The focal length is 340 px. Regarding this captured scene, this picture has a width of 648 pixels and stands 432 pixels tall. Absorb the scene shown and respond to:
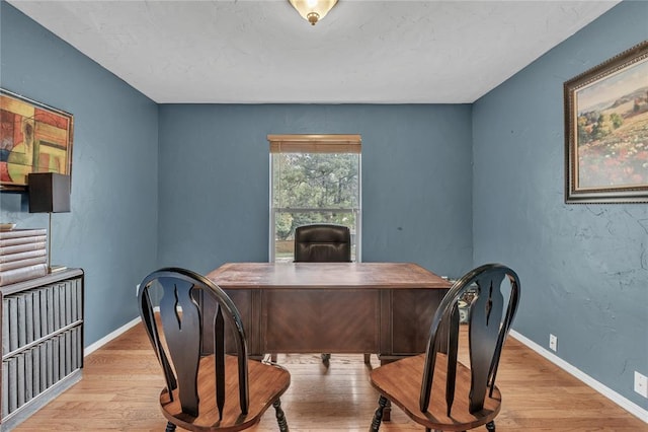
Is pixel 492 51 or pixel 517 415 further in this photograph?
pixel 492 51

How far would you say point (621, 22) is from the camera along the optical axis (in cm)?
206

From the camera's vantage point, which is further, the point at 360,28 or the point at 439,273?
the point at 439,273

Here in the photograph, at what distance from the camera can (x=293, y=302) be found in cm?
190

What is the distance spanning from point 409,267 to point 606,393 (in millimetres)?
1409

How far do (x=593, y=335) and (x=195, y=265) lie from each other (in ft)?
12.1

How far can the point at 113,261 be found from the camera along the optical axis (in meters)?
3.18

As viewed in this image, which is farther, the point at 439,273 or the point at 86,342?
the point at 439,273

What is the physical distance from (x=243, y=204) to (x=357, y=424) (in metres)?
2.68

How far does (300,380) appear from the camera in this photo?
7.73 ft

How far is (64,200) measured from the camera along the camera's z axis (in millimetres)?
2193

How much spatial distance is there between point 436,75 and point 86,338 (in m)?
3.74

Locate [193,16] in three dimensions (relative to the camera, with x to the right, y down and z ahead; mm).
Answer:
(-821, -1256, 2168)

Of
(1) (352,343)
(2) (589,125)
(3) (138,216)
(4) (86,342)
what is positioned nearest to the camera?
(1) (352,343)

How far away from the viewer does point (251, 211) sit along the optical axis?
3965 mm

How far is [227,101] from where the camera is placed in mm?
3869

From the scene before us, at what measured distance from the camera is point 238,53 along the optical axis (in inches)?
105

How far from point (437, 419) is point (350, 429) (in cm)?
86

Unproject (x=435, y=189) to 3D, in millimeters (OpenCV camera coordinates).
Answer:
(1301, -312, 3994)

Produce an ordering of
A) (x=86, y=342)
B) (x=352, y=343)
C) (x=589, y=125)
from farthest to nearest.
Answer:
1. (x=86, y=342)
2. (x=589, y=125)
3. (x=352, y=343)

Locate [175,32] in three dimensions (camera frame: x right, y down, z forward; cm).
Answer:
(-102, -125, 236)

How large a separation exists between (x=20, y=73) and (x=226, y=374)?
2278 millimetres

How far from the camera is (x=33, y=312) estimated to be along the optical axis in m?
1.91
